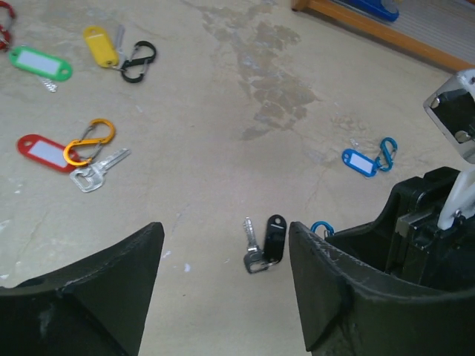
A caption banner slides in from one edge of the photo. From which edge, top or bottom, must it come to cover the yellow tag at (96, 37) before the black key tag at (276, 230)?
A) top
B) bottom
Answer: A
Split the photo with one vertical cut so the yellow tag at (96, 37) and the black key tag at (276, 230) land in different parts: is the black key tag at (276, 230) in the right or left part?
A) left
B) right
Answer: B
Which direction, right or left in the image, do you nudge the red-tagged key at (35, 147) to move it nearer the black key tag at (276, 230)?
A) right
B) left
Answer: A
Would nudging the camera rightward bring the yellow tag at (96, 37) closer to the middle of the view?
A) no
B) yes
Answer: A
